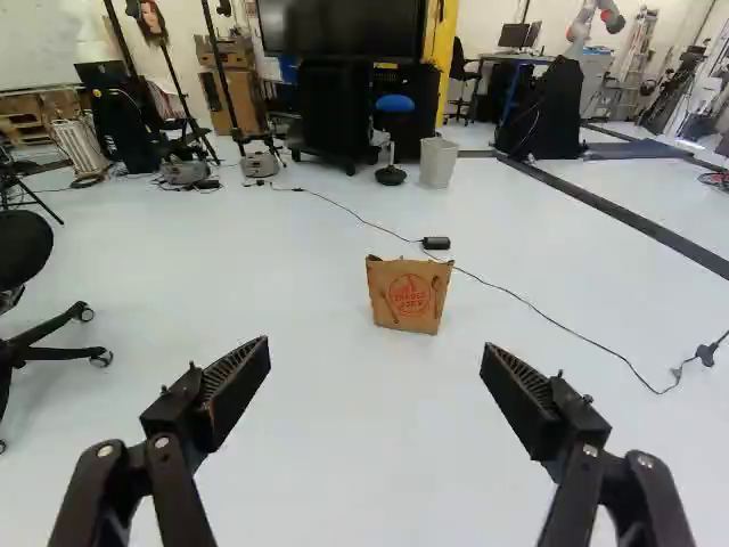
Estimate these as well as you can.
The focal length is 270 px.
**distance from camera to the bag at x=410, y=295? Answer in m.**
1.203 metres

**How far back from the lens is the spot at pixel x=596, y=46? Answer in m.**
4.848 metres

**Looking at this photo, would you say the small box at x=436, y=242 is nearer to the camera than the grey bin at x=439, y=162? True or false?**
true

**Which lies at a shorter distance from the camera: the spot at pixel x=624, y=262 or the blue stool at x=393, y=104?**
the spot at pixel x=624, y=262

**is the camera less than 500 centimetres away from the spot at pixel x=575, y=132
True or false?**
true

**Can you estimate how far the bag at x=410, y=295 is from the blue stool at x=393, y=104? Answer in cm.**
165.6 centimetres

